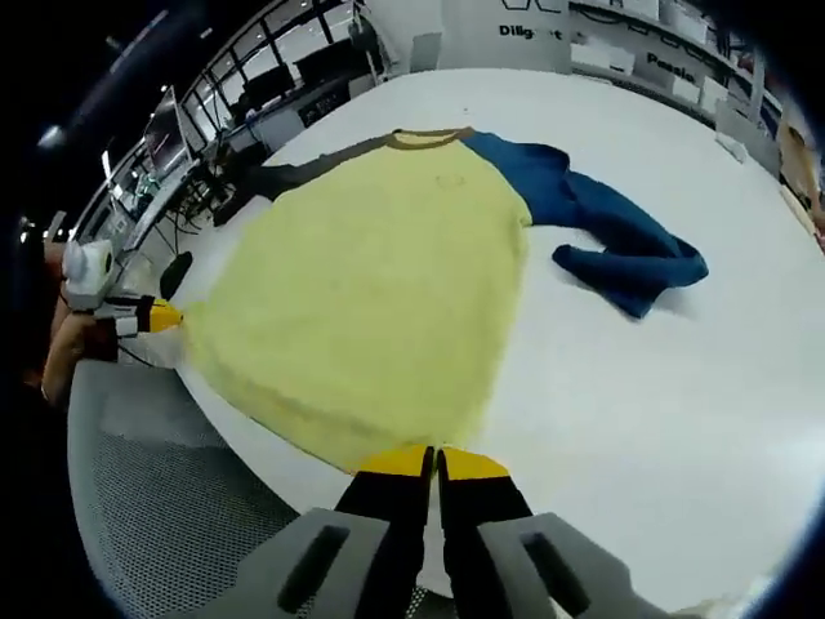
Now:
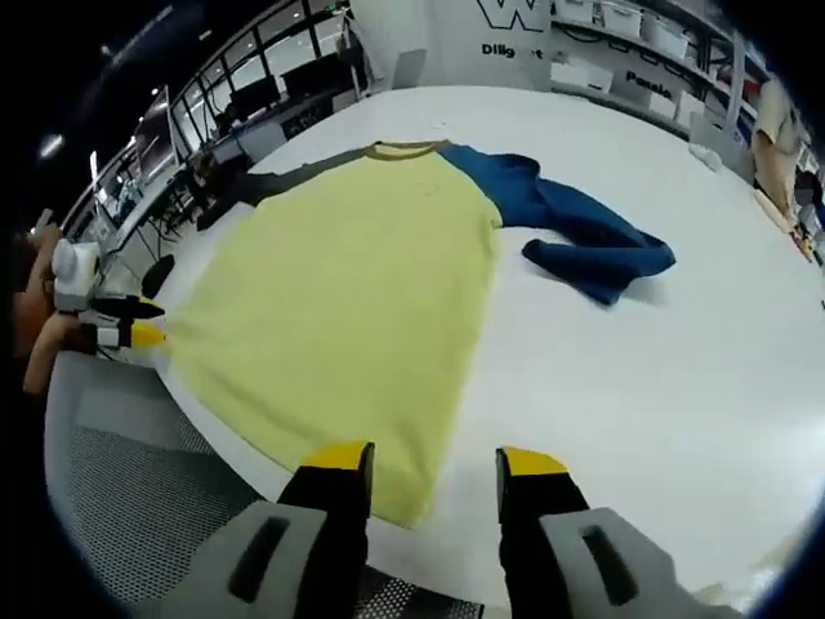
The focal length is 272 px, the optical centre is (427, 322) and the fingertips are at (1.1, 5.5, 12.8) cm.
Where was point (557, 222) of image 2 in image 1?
[588, 221]
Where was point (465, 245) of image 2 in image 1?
[493, 243]
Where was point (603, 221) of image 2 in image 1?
[635, 221]
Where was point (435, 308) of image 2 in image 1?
[461, 310]
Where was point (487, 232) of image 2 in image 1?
[516, 230]
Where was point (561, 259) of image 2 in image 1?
[591, 267]
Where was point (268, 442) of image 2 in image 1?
[298, 441]
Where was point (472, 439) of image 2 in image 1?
[499, 440]
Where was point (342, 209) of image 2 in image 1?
[362, 204]
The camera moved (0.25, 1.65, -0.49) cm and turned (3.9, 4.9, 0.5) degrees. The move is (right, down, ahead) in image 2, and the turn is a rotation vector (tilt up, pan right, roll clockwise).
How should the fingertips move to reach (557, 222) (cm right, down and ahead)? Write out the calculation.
Same point in image 1: (588, 221)
Lens distortion: too large to triangulate
Depth ≈ 21.8 cm
Right of the camera ≈ 12.0 cm
Down from the camera ≈ -9.2 cm
From the fingertips = (right, down, depth) - fingertips = (12.0, -9.2, 21.8) - (1.1, 5.5, 12.8) = (10.9, -14.7, 9.0) cm
Would the fingertips close on that exact spot? no
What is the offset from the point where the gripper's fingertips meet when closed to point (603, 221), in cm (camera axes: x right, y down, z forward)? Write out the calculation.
Same point in image 1: (635, 221)
Lens distortion: too large to triangulate
Depth ≈ 19.1 cm
Right of the camera ≈ 15.6 cm
Down from the camera ≈ -8.9 cm
From the fingertips = (right, down, depth) - fingertips = (15.6, -8.9, 19.1) - (1.1, 5.5, 12.8) = (14.5, -14.4, 6.3) cm
Would the fingertips close on that exact spot? no
